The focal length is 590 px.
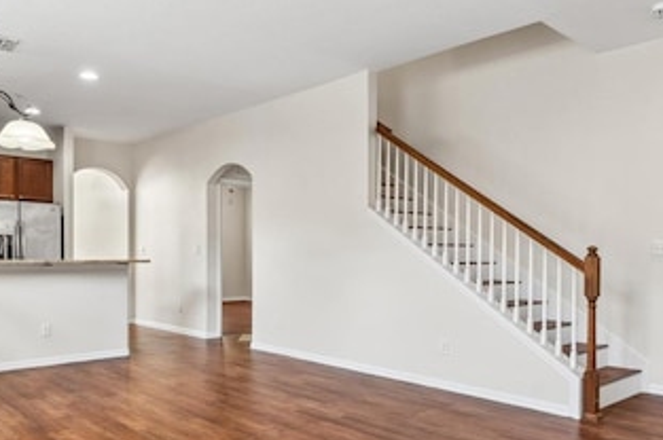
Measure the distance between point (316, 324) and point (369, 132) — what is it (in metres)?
2.05

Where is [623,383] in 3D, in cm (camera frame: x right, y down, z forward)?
(223, 128, 468)

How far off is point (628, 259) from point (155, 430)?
13.1 feet

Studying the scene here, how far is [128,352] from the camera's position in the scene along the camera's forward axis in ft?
20.3

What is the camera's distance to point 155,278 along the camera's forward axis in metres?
8.49

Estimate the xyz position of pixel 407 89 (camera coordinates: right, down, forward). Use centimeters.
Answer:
(81, -142, 664)

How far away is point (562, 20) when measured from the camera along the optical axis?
14.6 feet

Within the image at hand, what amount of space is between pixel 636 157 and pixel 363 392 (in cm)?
295

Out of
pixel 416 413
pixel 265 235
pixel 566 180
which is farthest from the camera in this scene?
pixel 265 235

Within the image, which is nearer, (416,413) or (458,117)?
(416,413)

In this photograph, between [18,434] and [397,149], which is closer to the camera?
[18,434]

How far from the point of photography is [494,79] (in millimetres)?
5955

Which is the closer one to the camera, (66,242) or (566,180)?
(566,180)

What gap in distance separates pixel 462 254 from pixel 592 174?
4.29ft

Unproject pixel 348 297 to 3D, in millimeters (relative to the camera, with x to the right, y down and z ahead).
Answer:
(146, 776, 5847)

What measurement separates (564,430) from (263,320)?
366 centimetres

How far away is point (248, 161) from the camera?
7.10 metres

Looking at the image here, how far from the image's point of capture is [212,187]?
773 centimetres

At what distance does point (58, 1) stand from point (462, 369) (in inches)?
162

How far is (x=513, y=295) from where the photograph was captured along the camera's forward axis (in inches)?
210

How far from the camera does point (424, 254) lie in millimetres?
5245

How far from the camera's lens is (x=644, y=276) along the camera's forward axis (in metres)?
4.99

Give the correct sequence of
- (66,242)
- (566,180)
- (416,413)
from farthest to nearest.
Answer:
(66,242) > (566,180) > (416,413)
